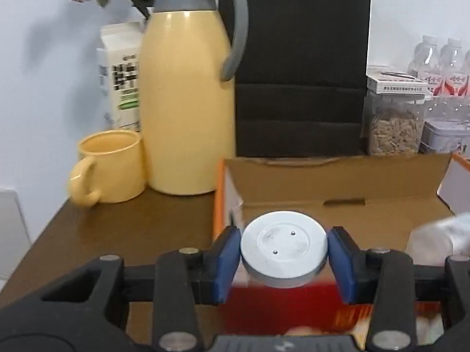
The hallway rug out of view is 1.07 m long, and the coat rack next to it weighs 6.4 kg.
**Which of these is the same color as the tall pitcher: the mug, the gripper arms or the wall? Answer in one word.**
Mug

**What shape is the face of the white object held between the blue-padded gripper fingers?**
Its face is round, like a disc.

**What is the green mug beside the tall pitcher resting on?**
The mug is yellow, not green, and it rests on a brown surface.

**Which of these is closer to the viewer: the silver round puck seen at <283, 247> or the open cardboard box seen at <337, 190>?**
the silver round puck

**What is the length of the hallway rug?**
The hallway rug is 1.07 m long.

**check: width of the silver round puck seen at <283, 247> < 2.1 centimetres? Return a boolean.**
false

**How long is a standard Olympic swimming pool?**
50 meters

